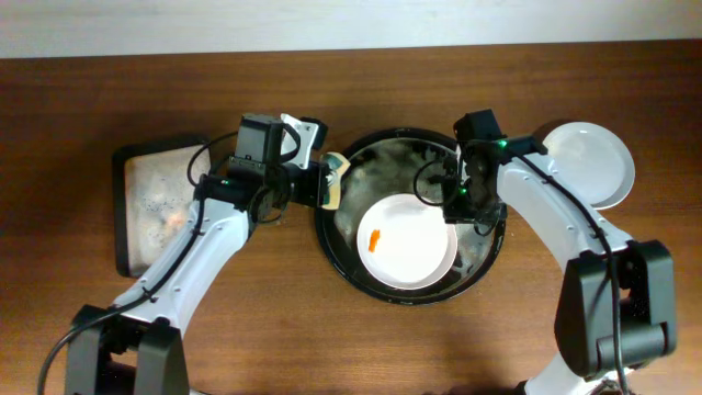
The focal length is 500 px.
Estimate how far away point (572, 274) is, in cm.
46.6
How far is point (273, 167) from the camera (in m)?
0.718
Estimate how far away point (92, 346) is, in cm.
42.9
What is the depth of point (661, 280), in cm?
46.3
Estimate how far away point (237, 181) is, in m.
0.616
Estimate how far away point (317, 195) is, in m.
0.739
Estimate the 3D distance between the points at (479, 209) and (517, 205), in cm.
16.1
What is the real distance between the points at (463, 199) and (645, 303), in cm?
32.7
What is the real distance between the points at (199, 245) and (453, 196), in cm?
43.2
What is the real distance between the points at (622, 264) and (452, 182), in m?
0.351
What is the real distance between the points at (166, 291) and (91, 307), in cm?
6.3
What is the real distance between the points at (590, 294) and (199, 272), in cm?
37.4
